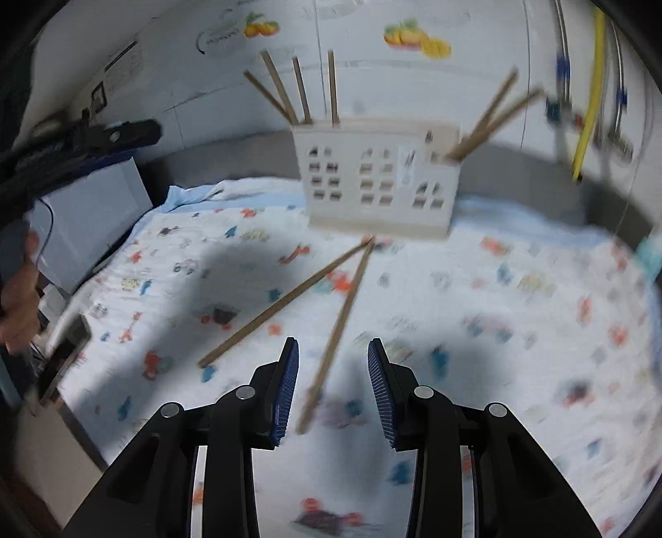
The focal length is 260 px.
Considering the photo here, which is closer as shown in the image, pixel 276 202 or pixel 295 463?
pixel 295 463

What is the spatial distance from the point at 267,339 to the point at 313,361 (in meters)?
0.050

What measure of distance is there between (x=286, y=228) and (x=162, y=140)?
1.405 ft

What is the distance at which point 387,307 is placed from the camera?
24.1cm

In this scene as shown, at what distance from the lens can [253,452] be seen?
15.5 centimetres

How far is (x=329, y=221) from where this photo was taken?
33.0cm

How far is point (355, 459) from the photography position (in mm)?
148

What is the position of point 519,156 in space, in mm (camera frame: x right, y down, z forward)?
(299, -198, 282)

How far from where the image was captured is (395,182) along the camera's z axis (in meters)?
0.263

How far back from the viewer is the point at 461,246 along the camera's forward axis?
11.66 inches

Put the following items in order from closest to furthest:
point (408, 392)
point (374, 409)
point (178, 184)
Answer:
point (408, 392)
point (374, 409)
point (178, 184)

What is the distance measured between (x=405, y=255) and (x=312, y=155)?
0.159 meters

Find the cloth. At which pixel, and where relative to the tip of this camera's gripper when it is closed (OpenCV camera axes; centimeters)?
(517, 311), offset (19.9, -0.5, 8.7)

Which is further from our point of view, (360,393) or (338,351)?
(338,351)

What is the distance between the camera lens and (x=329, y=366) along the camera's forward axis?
0.204m

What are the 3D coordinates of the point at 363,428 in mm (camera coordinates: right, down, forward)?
(24, 108, 164)

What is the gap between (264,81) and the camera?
1.058ft

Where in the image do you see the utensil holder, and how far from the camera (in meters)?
[379,178], 0.264 meters

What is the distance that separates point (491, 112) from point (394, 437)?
254 millimetres
